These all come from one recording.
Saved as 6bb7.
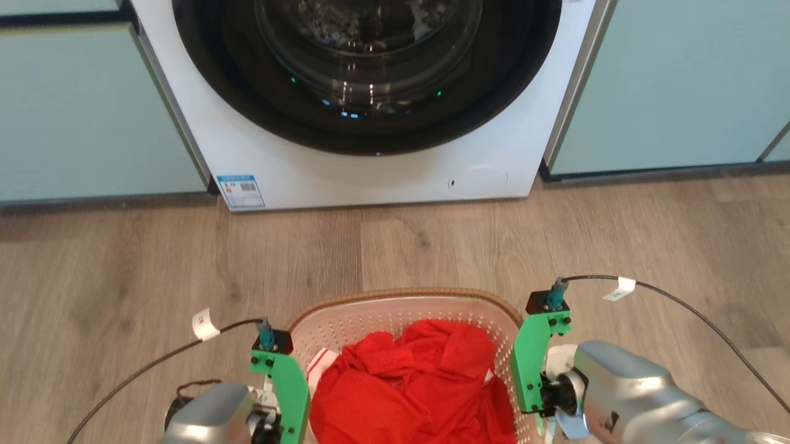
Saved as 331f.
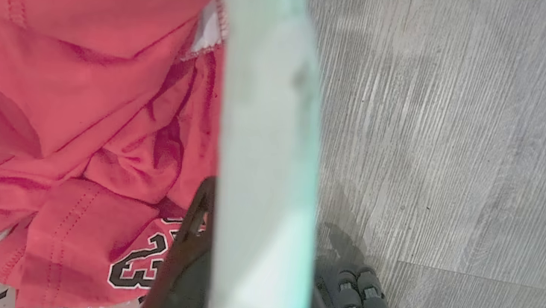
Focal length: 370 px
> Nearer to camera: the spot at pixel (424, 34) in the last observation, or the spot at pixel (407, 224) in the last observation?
the spot at pixel (424, 34) in the last observation
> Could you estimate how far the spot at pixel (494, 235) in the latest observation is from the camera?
44.6 centimeters
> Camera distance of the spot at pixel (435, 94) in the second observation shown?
40.0 centimeters
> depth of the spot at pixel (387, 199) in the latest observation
43.6 centimeters
